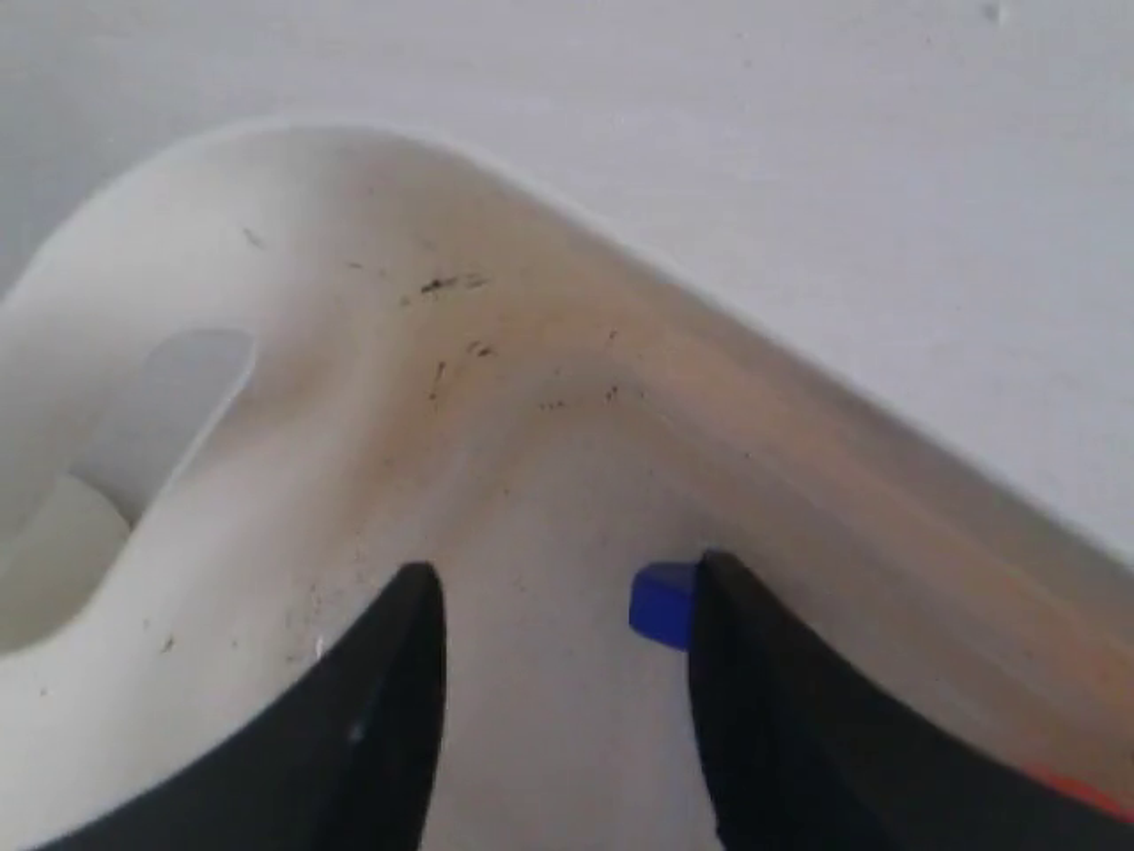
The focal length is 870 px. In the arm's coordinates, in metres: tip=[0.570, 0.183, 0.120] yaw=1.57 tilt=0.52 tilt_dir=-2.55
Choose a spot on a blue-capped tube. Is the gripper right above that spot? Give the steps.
Blue-capped tube: at (661, 607)
Spot straight below the gripper: (695, 546)
Offset right in the picture ≈ -0.008 m
Offset up in the picture ≈ -0.016 m
Picture right, in the arm's axes = (cos(yaw), sin(yaw)) = (cos(1.57), sin(1.57)) = (0.001, 1.000)
Picture up, in the arm's axes = (-sin(yaw), cos(yaw)) = (-1.000, 0.001)
Move = offset right * picture right + offset up * picture up = -0.008 * (0.001, 1.000) + (-0.016) * (-1.000, 0.001) = (0.016, -0.008) m
New position = tip + move = (0.570, 0.183) + (0.016, -0.008) = (0.586, 0.175) m
Distance to move = sqrt(0.016^2 + (-0.008)^2) = 0.018 m
Lined up (within 0.02 m)? 0.018 < 0.02, so yes
